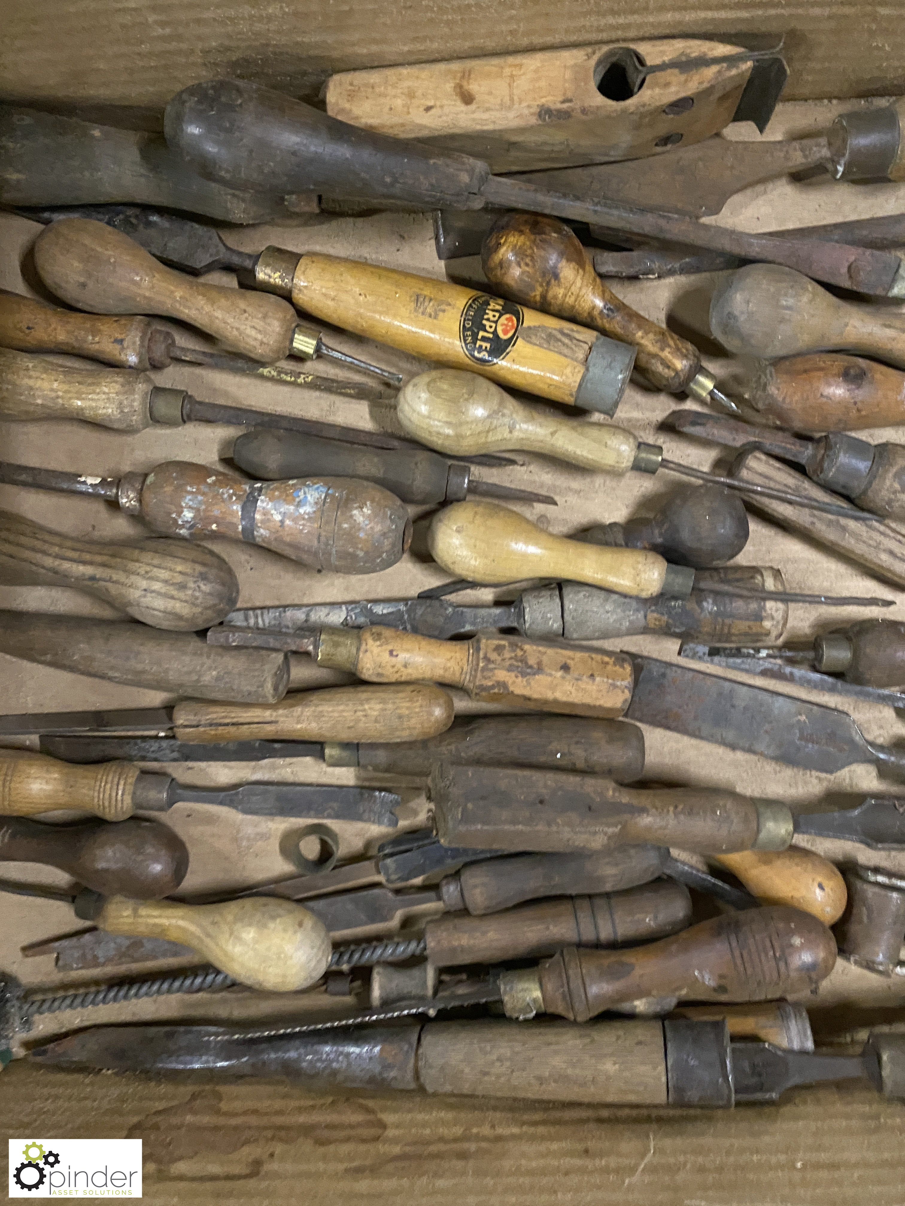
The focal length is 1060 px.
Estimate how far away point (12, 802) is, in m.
0.42
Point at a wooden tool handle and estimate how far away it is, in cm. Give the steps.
Location: (595, 814)
Endpoints: (433, 802), (790, 826)
Span in pixels = √((790 - 433)² + (826 - 802)²) = 358 px
Real span ≈ 13.6 cm
Distance = focal length × real span / span in pixels = 1060 × 13.6 / 358 = 40.3 cm
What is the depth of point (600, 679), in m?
0.42
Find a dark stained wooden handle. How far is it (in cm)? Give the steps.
Location: (696, 964)
Endpoints: (542, 988), (834, 942)
Span in pixels = √((834 - 542)² + (988 - 942)²) = 296 px
Real span ≈ 11.6 cm
Distance = focal length × real span / span in pixels = 1060 × 11.6 / 296 = 41.5 cm
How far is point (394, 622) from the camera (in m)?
0.44
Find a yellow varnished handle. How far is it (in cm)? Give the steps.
Location: (534, 552)
Endpoints: (430, 531), (664, 577)
Span in pixels = √((664 - 430)² + (577 - 531)²) = 238 px
Real span ≈ 9.5 cm
Distance = focal length × real span / span in pixels = 1060 × 9.5 / 238 = 42.3 cm
